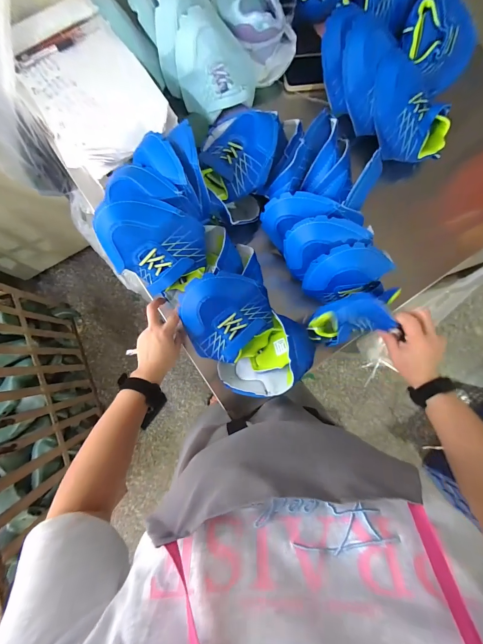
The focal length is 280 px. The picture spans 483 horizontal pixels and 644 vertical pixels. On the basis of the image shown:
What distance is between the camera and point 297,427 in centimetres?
29.5

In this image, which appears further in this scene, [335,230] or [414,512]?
[335,230]

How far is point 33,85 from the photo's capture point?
0.515 meters

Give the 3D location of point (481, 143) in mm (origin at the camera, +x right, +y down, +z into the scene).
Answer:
(744, -549, 881)

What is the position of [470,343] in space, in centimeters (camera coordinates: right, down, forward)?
(120.0, 11.6, 144.1)

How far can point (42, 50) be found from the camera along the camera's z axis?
52.1cm

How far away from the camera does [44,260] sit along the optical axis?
47.54 inches

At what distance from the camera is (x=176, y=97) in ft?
2.000

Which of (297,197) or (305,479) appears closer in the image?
(305,479)

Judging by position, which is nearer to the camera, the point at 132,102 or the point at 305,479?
the point at 305,479

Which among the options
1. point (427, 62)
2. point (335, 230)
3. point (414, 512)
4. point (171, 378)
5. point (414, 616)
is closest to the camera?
point (414, 616)

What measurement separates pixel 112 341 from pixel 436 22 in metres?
1.473

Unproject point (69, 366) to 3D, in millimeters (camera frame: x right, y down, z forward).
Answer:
(-638, 170, 1041)

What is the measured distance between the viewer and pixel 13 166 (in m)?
0.551

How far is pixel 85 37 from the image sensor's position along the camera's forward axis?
524 mm

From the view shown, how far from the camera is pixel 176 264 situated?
465 millimetres

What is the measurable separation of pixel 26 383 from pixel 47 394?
8.6 centimetres

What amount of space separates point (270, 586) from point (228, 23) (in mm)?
846

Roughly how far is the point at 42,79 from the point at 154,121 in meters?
0.202

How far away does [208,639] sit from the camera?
150 millimetres

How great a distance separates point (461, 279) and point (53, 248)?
142.1cm

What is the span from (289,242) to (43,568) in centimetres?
49.7

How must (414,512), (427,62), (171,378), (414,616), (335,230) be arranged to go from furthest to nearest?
1. (171,378)
2. (427,62)
3. (335,230)
4. (414,512)
5. (414,616)
